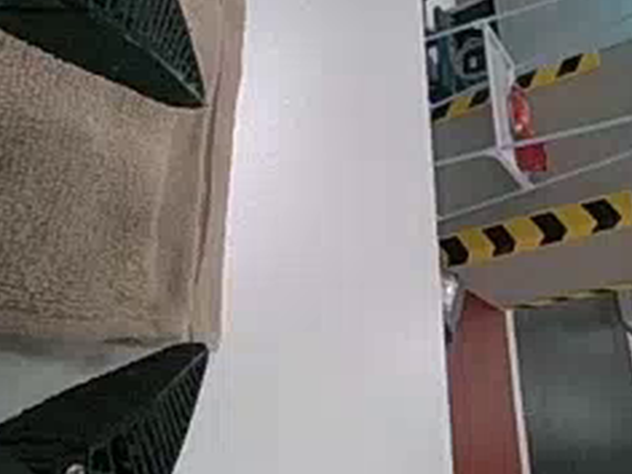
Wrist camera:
depth of pixel (x=609, y=384):
4.4 metres.
measured distance pixel (x=609, y=384) to pixel (x=595, y=100):
3.2 metres.
dist pixel (x=566, y=231) to pixel (x=539, y=365):
1.4 metres.
Euclidean pixel (x=561, y=188)–pixel (x=266, y=95):
1.9 metres.
pixel (x=561, y=188) range from camera:
2.0 metres.
range to pixel (x=566, y=231):
1.9 metres.
pixel (x=536, y=73) depth beyond pixel (x=266, y=95):
1.9 metres.
